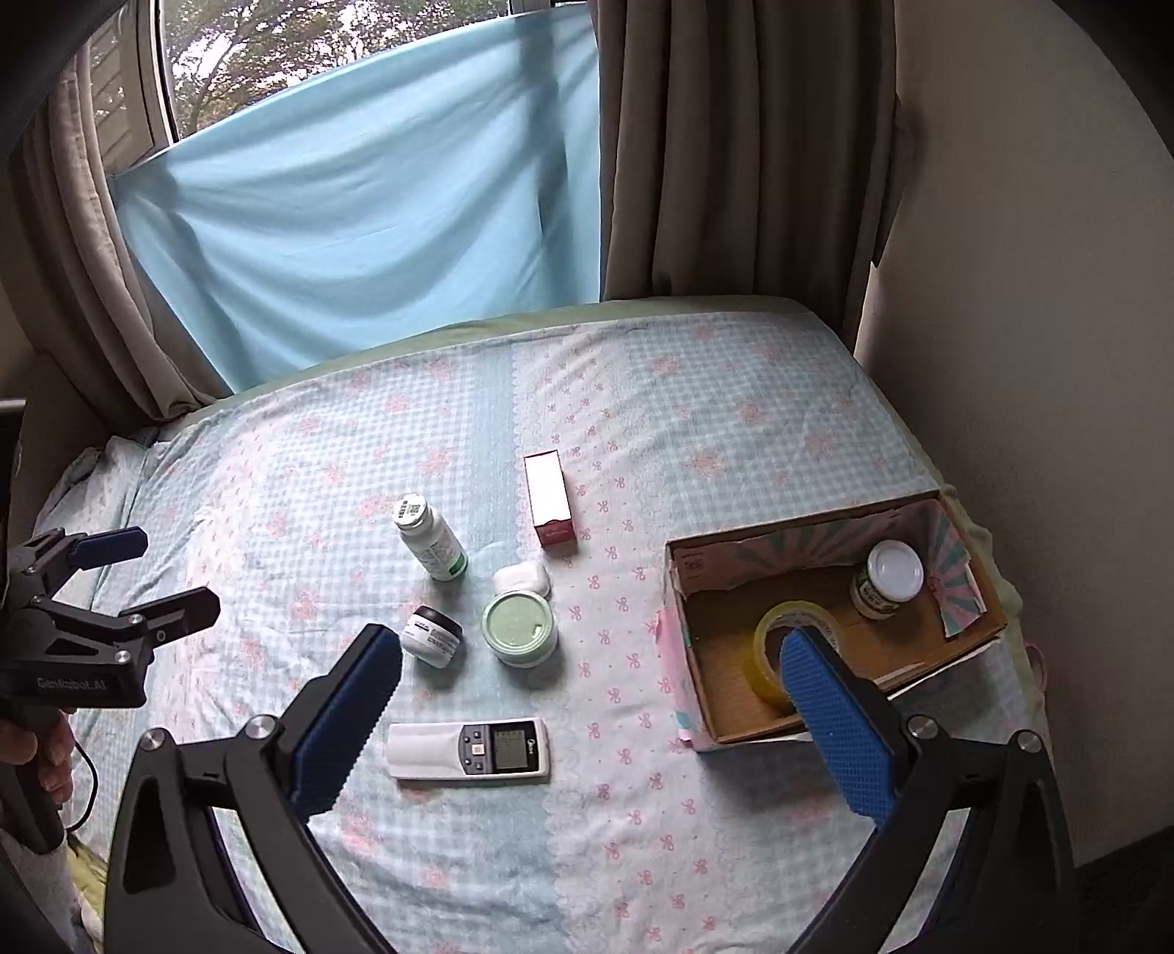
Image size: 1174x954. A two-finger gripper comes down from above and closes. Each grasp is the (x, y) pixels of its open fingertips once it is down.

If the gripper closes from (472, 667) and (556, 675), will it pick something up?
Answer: No

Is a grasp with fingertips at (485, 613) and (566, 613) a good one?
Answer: Yes

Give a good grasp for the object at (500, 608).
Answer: [[486, 655], [561, 611]]

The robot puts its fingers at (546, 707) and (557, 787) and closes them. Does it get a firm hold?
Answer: No

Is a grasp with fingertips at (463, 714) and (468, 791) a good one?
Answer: Yes

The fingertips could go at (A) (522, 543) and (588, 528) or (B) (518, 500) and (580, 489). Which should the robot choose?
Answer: B

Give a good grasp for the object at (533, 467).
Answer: [[524, 501], [575, 491]]

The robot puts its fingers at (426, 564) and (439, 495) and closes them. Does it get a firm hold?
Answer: Yes

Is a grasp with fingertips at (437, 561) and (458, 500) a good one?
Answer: No

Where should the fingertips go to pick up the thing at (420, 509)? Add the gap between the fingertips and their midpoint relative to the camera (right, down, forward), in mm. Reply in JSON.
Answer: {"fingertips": [[412, 561], [431, 499]], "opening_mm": 76, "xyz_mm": [-170, 29, 441]}

